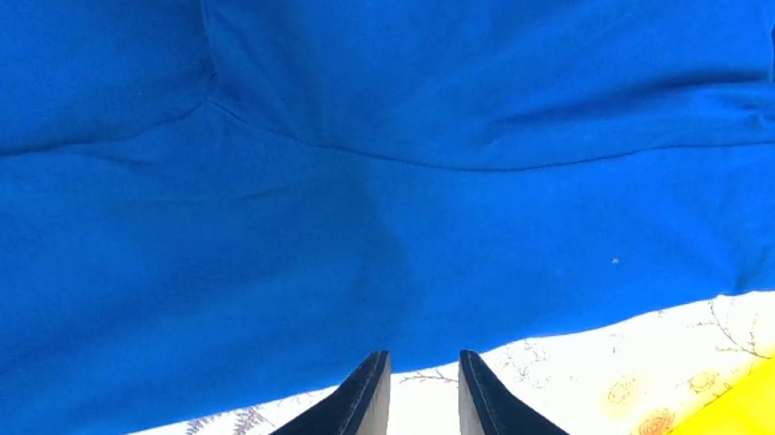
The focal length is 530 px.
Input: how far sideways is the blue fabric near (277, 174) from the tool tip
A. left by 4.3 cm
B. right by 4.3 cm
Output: A. left by 4.3 cm
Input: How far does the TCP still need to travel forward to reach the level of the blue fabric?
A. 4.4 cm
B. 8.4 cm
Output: A. 4.4 cm
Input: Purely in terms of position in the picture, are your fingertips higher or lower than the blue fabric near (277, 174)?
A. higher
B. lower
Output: B. lower
